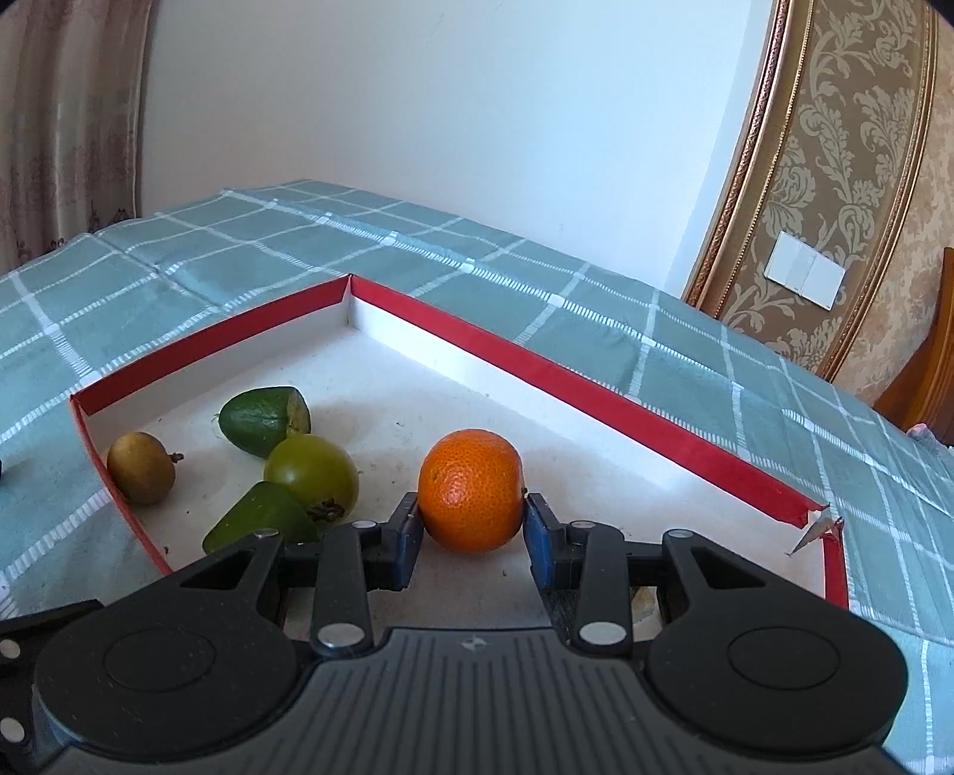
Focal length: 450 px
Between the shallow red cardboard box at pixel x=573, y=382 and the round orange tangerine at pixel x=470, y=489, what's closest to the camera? The round orange tangerine is nearer the lens.
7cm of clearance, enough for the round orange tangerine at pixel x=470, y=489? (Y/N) Y
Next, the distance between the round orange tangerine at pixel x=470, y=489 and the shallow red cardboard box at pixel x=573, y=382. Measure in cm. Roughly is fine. About 12cm, straight-line.
